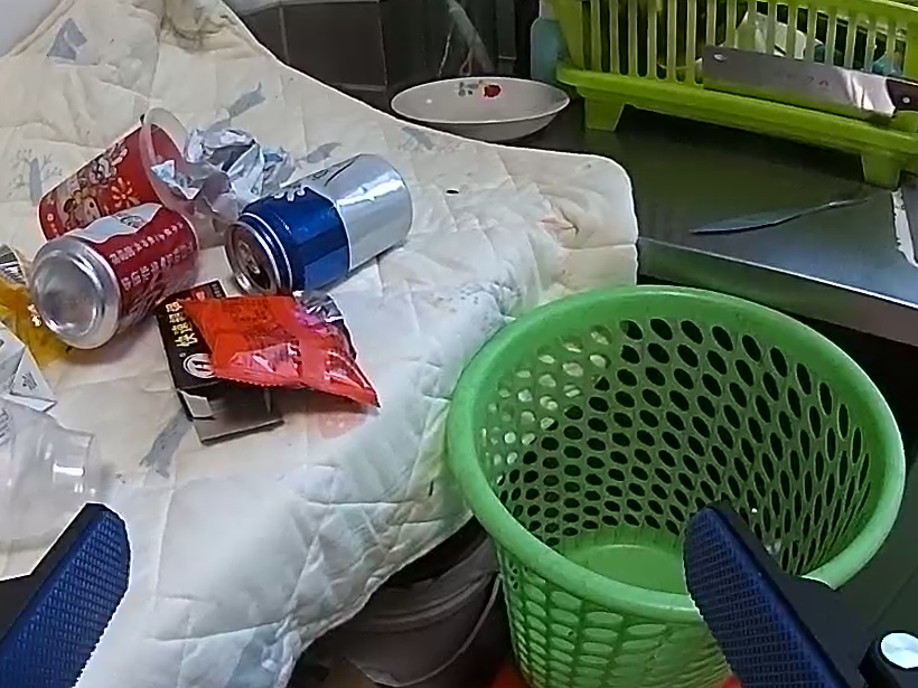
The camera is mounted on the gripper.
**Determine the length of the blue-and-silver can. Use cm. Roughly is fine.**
12 cm.

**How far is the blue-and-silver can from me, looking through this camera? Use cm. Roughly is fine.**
39 cm.

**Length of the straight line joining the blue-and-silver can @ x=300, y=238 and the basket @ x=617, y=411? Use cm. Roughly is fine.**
27 cm.

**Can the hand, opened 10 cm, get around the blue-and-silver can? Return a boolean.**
True

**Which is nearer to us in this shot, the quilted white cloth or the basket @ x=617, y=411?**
The quilted white cloth.

